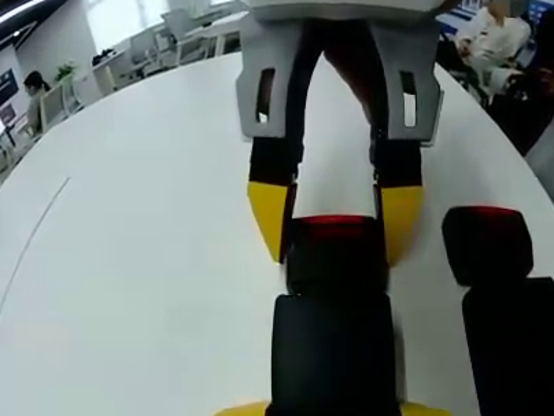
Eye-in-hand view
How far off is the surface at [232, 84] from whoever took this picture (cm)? Maybe 43.6cm.
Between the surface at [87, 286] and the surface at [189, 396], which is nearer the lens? The surface at [189, 396] sits closer.
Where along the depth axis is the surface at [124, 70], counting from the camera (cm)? Approximately 350.3cm.
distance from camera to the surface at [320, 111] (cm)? 31.0cm from the camera.
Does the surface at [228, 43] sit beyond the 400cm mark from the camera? Nope
